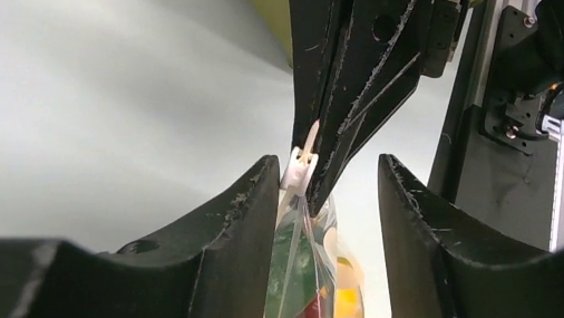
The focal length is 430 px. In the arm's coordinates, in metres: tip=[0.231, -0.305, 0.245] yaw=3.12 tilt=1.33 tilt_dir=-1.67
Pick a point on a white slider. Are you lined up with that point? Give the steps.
White slider: pixel (298, 167)
Spot straight below the gripper: (317, 168)
Offset right in the picture ≈ -0.007 m
Offset up in the picture ≈ 0.000 m
Picture right, in the arm's axes = (cos(yaw), sin(yaw)) = (cos(3.12), sin(3.12)) = (-1.000, 0.022)
Picture up, in the arm's axes = (-sin(yaw), cos(yaw)) = (-0.022, -1.000)
Move = offset right × picture right + offset up × picture up = -0.007 × (-1.000, 0.022) + 0.000 × (-0.022, -1.000) = (0.007, 0.000) m
Goal = tip + move = (0.231, -0.305) + (0.007, 0.000) = (0.238, -0.305) m
Distance to move = √(0.007² + 0.000²) = 0.007 m
Lined up (within 0.02 m)? 0.007 < 0.02, so yes
